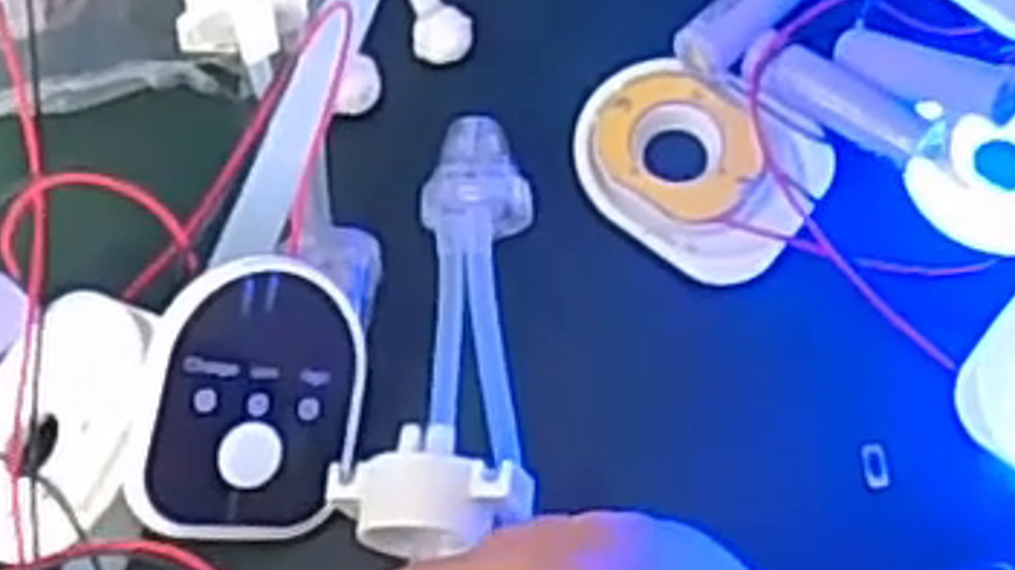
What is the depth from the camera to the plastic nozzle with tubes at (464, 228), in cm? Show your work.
Edges: (505, 135), (370, 552)
True span across the view ≈ 9.5 cm
Apparent span = √((505 − 370)² + (552 − 135)²) = 438 px
Focal length ≈ 1620 px
Distance = focal length × true span ÷ apparent span = 1620 × 9.5 ÷ 438 = 35.1 cm
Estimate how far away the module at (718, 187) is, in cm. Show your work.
Edges: (589, 96), (796, 237)
True span across the view ≈ 5.9 cm
Apparent span = √((796 − 589)² + (237 − 96)²) = 250 px
Distance = focal length × true span ÷ apparent span = 1620 × 5.9 ÷ 250 = 38.2 cm
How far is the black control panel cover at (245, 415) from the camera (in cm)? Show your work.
Edges: (248, 257), (248, 542)
True span across the view ≈ 5.9 cm
Apparent span = 542 − 257 = 285 px
Distance = focal length × true span ÷ apparent span = 1620 × 5.9 ÷ 285 = 33.5 cm
